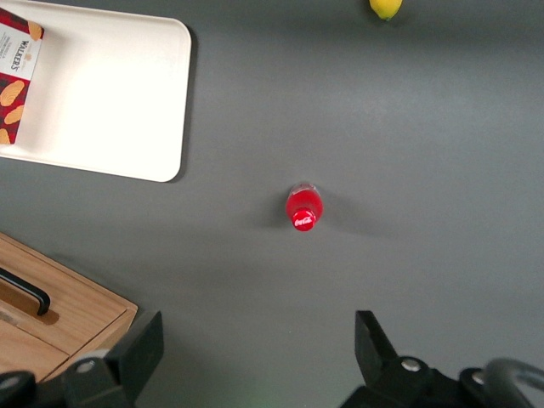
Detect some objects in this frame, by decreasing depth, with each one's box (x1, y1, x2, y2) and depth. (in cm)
white tray: [0, 0, 191, 182], 54.8 cm
wooden drawer box: [0, 234, 137, 381], 53.0 cm
red Walkers cookie box: [0, 8, 43, 144], 51.1 cm
red Coca-Cola bottle: [286, 183, 324, 232], 40.2 cm

